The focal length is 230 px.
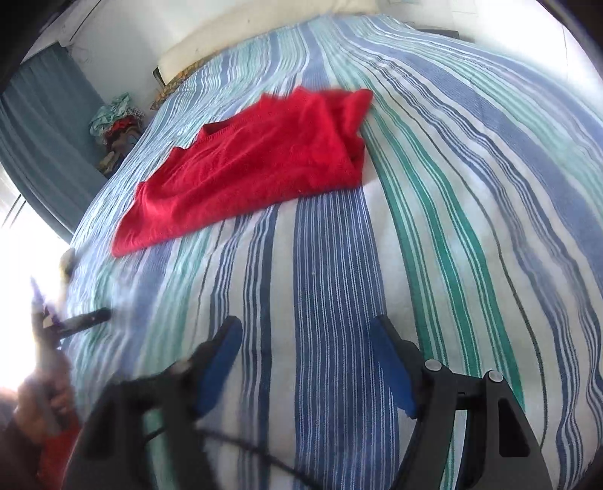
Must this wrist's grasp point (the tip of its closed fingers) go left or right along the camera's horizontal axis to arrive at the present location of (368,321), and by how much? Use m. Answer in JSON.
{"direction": "right", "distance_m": 0.033}

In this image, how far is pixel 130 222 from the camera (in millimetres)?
273

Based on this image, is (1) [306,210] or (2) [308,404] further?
(1) [306,210]

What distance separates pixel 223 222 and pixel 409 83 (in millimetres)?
330

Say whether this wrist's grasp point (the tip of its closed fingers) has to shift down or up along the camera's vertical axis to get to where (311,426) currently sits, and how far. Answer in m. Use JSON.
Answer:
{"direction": "down", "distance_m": 0.047}

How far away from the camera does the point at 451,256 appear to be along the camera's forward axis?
0.383 feet

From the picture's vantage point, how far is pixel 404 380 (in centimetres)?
6.8

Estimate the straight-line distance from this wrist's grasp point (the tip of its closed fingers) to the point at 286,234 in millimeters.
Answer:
66

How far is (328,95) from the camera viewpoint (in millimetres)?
253

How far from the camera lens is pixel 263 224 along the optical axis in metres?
0.177

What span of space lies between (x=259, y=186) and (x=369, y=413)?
0.633ft

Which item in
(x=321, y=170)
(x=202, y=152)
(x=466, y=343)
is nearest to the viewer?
(x=466, y=343)

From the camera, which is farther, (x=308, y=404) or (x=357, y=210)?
(x=357, y=210)

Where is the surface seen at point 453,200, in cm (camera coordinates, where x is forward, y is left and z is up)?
(13.3, -10.5, 4.2)

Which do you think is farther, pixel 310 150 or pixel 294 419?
pixel 310 150

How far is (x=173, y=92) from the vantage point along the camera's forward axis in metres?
1.186

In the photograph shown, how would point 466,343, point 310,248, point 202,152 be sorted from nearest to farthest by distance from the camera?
point 466,343, point 310,248, point 202,152

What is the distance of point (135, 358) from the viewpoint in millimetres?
156

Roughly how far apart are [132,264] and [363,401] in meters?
0.295

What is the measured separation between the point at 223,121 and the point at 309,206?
1.031 feet

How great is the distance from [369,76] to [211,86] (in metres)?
1.186

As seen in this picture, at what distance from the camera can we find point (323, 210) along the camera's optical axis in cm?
16.4

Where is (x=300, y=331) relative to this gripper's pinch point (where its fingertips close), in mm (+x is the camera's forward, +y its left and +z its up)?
(-5, 3, -3)

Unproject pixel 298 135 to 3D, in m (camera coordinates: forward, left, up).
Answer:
(0.226, 0.006, 0.136)

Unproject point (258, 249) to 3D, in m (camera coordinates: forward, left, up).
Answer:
(0.166, 0.033, 0.008)

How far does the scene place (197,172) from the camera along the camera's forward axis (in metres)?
0.252

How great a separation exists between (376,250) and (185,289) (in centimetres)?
15.0
